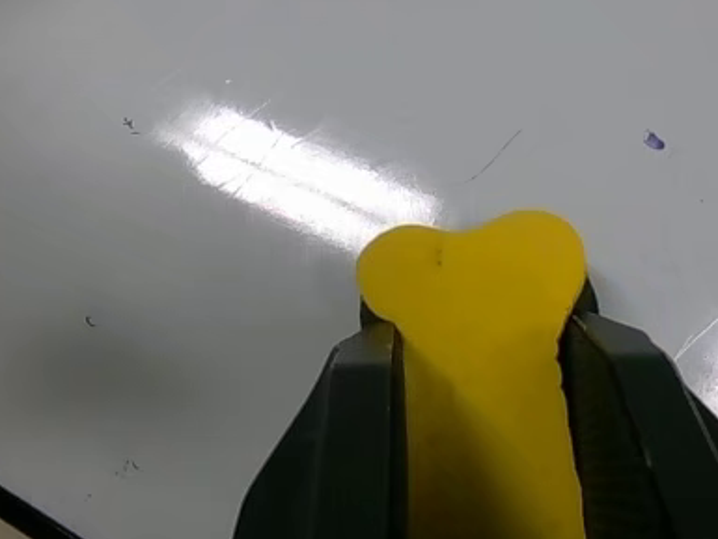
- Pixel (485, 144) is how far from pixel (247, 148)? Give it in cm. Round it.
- Around 4 centimetres, point to point.
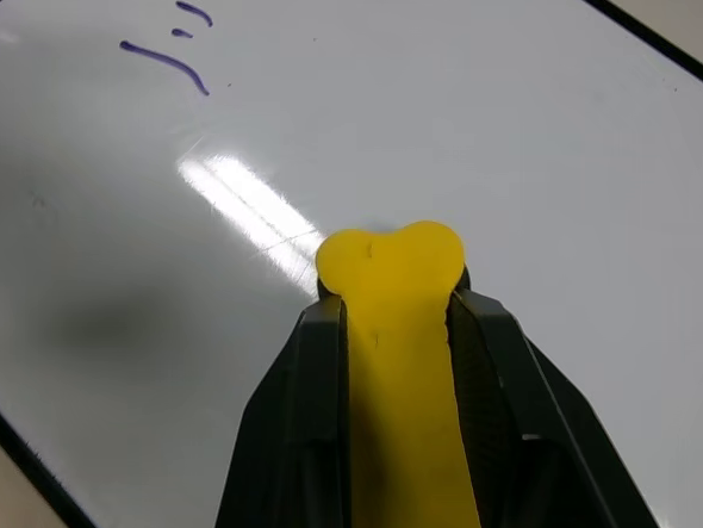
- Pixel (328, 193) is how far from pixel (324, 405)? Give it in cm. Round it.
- Around 9 centimetres, point to point.
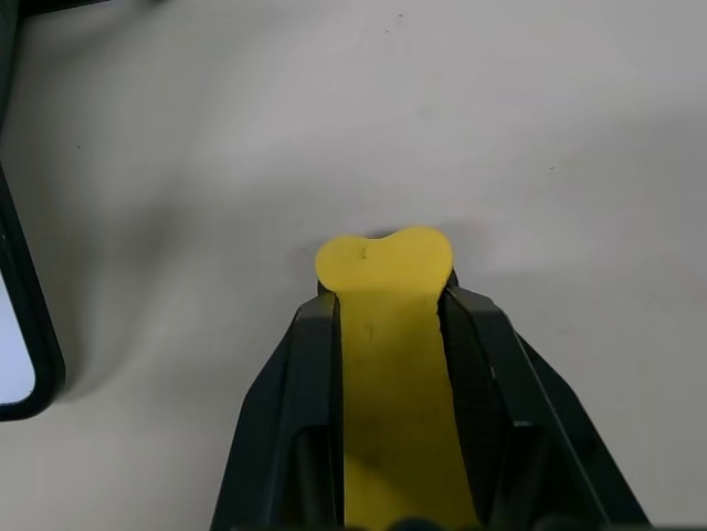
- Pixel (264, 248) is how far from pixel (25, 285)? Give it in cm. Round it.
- Around 5 centimetres, point to point.
